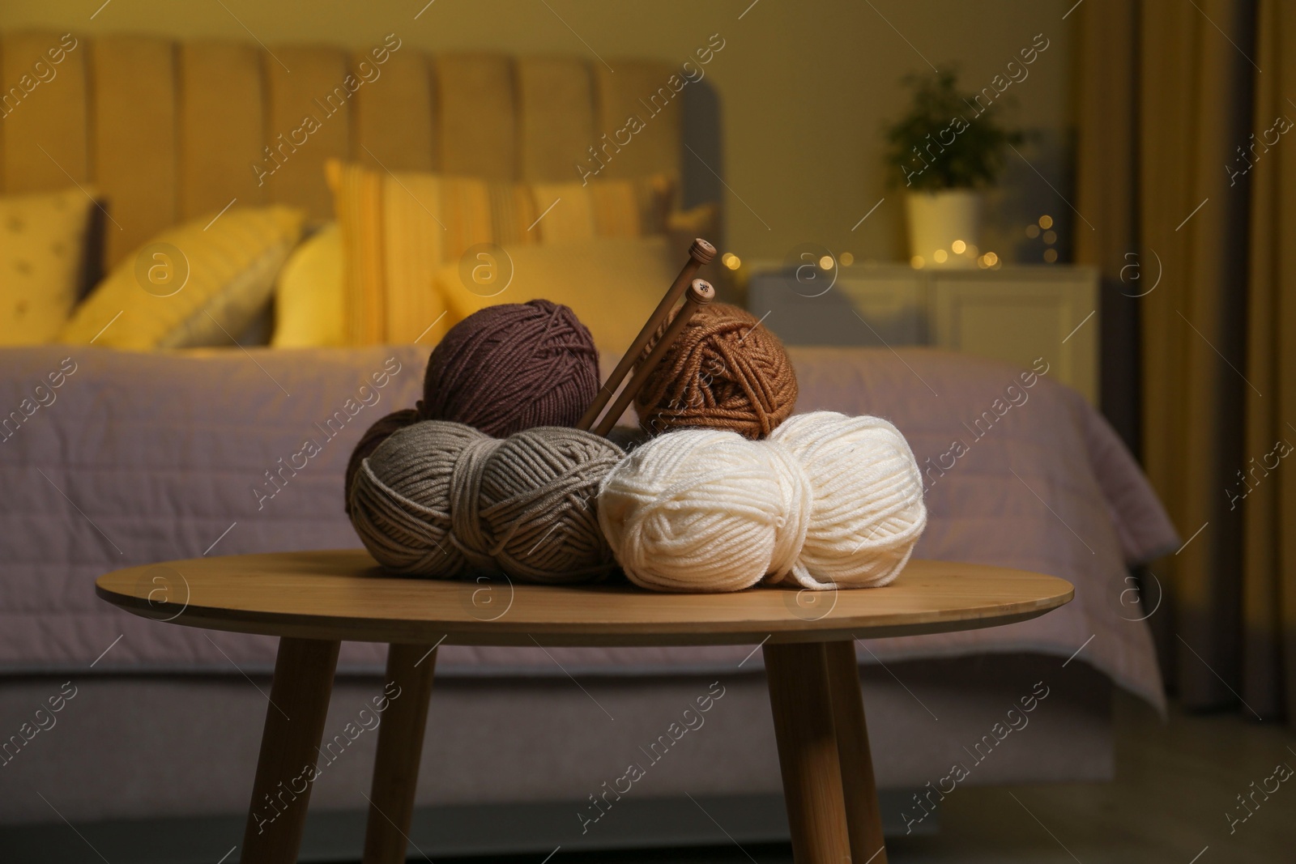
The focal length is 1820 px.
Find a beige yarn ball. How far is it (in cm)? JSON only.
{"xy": [485, 503], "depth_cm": 100.9}
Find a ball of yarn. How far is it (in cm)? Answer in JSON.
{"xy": [768, 507], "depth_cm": 96.2}
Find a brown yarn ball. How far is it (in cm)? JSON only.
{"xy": [500, 376], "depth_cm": 109.6}
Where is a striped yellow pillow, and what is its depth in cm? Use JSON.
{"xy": [457, 224], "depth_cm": 261.9}
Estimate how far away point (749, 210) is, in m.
3.207
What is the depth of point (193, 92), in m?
2.857
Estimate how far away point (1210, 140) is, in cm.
250.8
